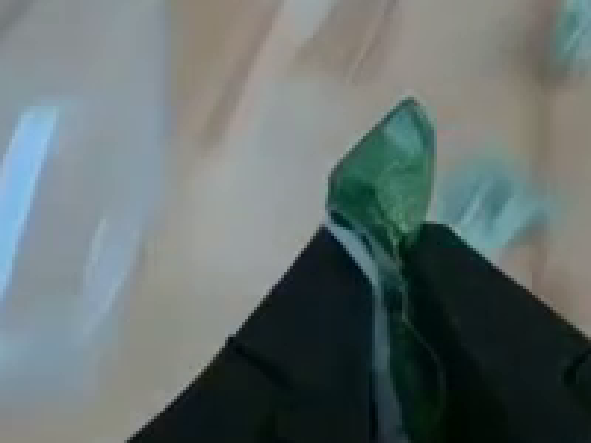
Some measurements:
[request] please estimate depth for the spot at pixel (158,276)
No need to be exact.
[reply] Maybe 11 in.
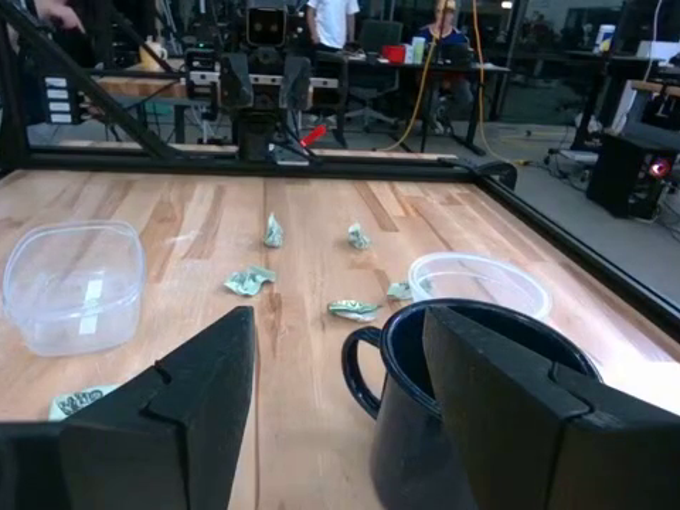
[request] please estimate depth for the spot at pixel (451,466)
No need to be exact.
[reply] Maybe 8 in.
